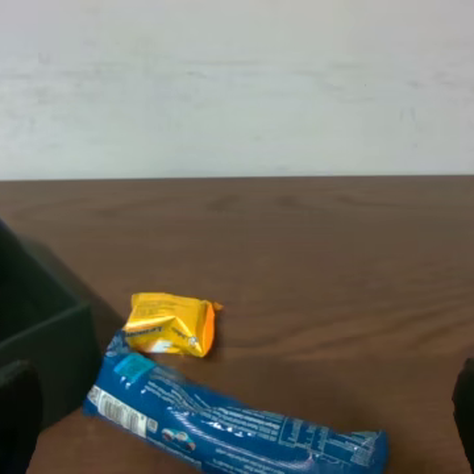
Prompt: What would you say the width of the yellow packet seen at <167, 328> is? (in meters)
Response: 0.04 metres

Prompt: how long is the yellow packet seen at <167, 328>
(in meters)
Response: 0.06 metres

Prompt: Determine whether the blue packet seen at <229, 439> or the yellow packet seen at <167, 328> is closer to the camera.
Response: the blue packet

